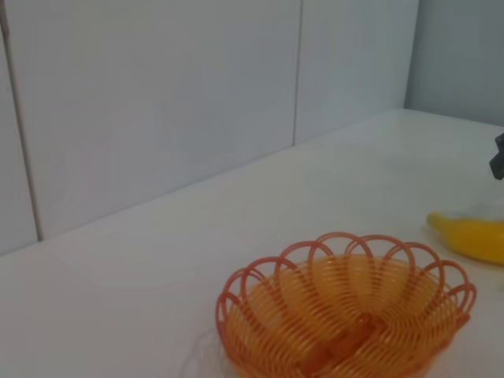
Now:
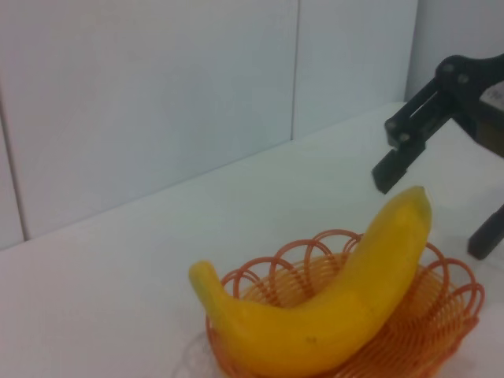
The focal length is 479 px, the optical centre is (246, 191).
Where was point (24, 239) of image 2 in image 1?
[38, 240]
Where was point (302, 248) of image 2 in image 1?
[306, 249]
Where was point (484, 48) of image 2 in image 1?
[483, 58]
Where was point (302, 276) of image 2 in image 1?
[305, 276]
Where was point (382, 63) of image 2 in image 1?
[383, 71]
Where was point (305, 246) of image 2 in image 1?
[309, 248]
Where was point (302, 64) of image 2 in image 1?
[306, 72]
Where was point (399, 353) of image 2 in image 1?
[396, 348]
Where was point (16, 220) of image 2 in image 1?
[32, 220]
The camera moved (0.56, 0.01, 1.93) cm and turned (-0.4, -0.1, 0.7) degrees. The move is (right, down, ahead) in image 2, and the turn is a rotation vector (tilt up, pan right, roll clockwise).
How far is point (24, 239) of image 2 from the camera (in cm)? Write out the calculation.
Match in image 1: (38, 240)
Lens distortion: small
Without the rotation = (38, 240) rotated by (0.4, 0.1, -0.7) degrees = (40, 239)
Parallax in x = 40 - 24 = 16 px
Pixels from centre = 40 - 246 = -206 px
Depth = (focal length · move right - pixels from centre · move ahead) / parallax = (479 · 0.56 - (-206) · 1.93) / 16 = (268.24 - (-397.58)) / 16 = 665.82 / 16 = 41.6 cm
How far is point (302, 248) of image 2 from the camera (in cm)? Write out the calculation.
Match in image 1: (306, 249)
Lens distortion: small
Without the rotation = (306, 249) rotated by (0.4, 0.1, -0.7) degrees = (307, 245)
Parallax in x = 307 - 302 = 5 px, too small to triangulate
Estimated depth ≈ 41.5 cm
